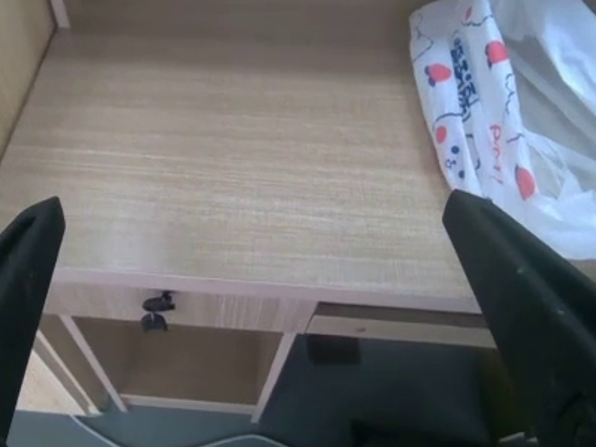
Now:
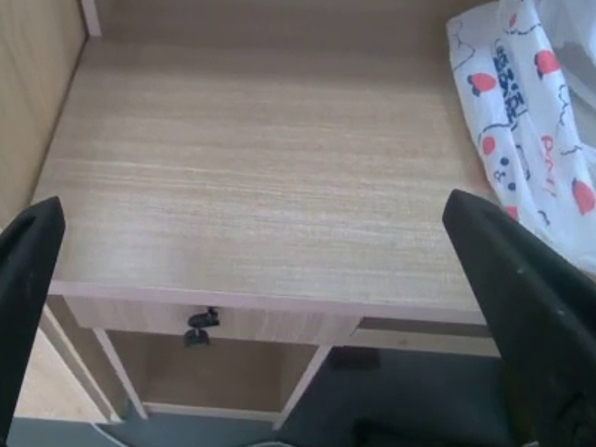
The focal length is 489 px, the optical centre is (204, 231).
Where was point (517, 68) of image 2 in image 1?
[471, 59]
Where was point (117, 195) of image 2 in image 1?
[75, 181]
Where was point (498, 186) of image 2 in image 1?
[449, 174]
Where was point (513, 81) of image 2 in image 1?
[467, 72]
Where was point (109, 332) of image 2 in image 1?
[76, 319]
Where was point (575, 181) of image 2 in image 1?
[518, 168]
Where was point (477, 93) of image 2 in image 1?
[432, 83]
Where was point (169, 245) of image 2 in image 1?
[123, 230]
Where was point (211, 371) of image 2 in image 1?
[189, 364]
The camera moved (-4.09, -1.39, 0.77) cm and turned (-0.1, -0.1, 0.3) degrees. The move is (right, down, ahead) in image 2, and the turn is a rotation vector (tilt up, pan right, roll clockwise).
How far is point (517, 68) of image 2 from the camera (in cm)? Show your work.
Match in image 1: (471, 59)
Lens distortion: small
Corrected for the turn = (471, 59) rotated by (0.1, 0.1, -0.3) degrees = (471, 56)
Parallax in x = 471 - 517 = -46 px
Pixels from centre = 471 - 204 = 267 px
Depth = (focal length * move right - pixels from centre * move ahead) / parallax = (489 * (-4.09) - 267 * 0.77) / (-46) = (-2000.01 - 205.59) / (-46) = -2205.6 / (-46) = 47.9 cm
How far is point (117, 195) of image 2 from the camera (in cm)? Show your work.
Match in image 1: (75, 181)
Lens distortion: small
Corrected for the turn = (75, 181) rotated by (0.1, 0.1, -0.3) degrees = (76, 181)
Parallax in x = 76 - 117 = -41 px
Pixels from centre = 76 - 204 = -128 px
Depth = (focal length * move right - pixels from centre * move ahead) / parallax = (489 * (-4.09) - (-128) * 0.77) / (-41) = (-2000.01 - (-98.56)) / (-41) = -1901.45 / (-41) = 46.4 cm
